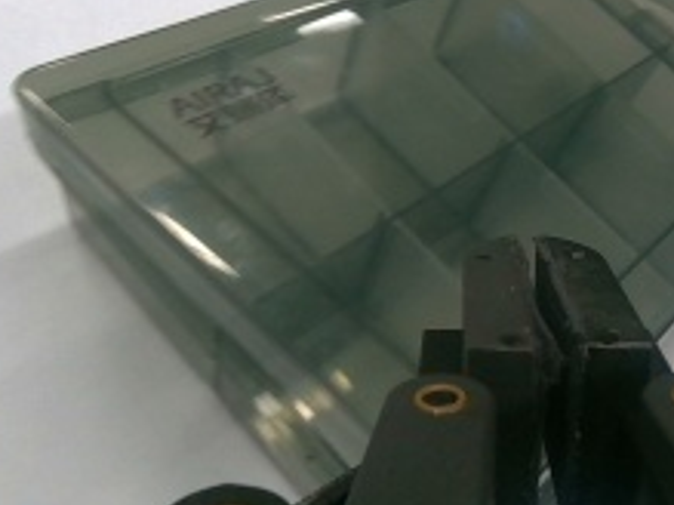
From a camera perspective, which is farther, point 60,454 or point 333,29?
point 333,29

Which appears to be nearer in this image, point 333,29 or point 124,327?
point 124,327

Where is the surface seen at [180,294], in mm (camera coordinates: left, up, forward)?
(32, -9, 149)

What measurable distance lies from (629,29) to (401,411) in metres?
0.217

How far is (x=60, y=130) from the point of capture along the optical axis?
15.4cm

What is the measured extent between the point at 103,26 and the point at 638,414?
21.7 cm

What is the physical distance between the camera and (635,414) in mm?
69

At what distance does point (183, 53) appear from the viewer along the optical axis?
182 millimetres

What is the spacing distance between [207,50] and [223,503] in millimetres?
144

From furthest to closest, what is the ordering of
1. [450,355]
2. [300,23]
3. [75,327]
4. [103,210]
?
[300,23], [75,327], [103,210], [450,355]

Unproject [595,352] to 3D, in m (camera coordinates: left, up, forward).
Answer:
(-0.030, -0.012, 0.073)

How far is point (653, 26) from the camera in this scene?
23.5cm

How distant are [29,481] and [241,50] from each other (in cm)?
11.7

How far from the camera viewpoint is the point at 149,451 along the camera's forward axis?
0.535 ft

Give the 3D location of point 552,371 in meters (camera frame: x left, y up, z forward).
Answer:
(-0.027, -0.015, 0.082)

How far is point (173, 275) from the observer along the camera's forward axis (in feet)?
0.479

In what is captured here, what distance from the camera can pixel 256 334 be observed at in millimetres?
141

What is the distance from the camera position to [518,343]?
78mm

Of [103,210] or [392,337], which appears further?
[392,337]

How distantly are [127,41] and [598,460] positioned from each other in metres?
0.152

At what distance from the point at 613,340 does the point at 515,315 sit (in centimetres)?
1.4

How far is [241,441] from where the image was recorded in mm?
167

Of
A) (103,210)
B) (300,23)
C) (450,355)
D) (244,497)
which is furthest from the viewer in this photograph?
(300,23)
